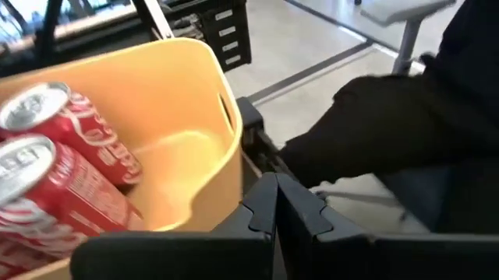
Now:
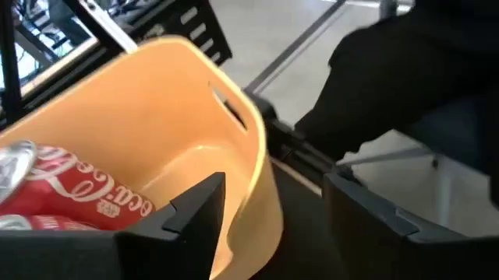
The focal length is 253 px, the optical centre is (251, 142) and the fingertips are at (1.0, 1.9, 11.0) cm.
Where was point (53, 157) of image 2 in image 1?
[80, 103]
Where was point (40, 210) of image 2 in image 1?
[61, 140]
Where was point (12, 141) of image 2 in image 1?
[51, 80]
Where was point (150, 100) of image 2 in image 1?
[165, 84]
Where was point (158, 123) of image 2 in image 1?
[164, 103]
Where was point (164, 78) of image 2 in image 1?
[182, 69]
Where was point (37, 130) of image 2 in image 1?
[71, 77]
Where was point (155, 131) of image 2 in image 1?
[159, 109]
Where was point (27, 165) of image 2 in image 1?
[62, 103]
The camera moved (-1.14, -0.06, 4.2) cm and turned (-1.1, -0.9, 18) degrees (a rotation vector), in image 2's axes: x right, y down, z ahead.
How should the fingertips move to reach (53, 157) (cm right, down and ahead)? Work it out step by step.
In image 1: (80, 103)
Lens distortion: small
With the camera's turn undone = (80, 103) rotated by (1.1, 0.9, -18) degrees = (81, 152)
Disparity in x = 81 − 53 = 28 px
Pixels from centre = 81 − 251 = -170 px
Depth = (focal length × move right − pixels from centre × move ahead) / disparity = (253 × (-1.14) − (-170) × 4.2) / 28 = (-288.42 − (-714)) / 28 = 425.58 / 28 = 15.2 cm
Right of the camera ≈ -12.1 cm
Down from the camera ≈ 0.9 cm
From the fingertips = (right, down, depth) − fingertips = (-12.1, 0.9, 15.2) − (1.0, 1.9, 11.0) = (-13.1, -1.0, 4.2) cm
Would closing now pinch that exact spot? no
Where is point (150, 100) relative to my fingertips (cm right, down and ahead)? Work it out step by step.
In image 1: (165, 84)
Lens distortion: small
With the camera's turn undone = (165, 84) rotated by (1.1, 0.9, -18) degrees = (155, 108)
Disparity in y = 108 − 100 = 8 px, too small to triangulate
Depth ≈ 23.3 cm
Right of the camera = (x − centre x) × depth / focal length = (150 − 251) × 23.3 / 253 = -9.3 cm
Down from the camera = (y − centre y) × depth / focal length = (100 − 142) × 23.3 / 253 = -3.9 cm
From the fingertips = (right, down, depth) − fingertips = (-9.3, -3.9, 23.3) − (1.0, 1.9, 11.0) = (-10.3, -5.8, 12.3) cm
Would closing now pinch that exact spot? no
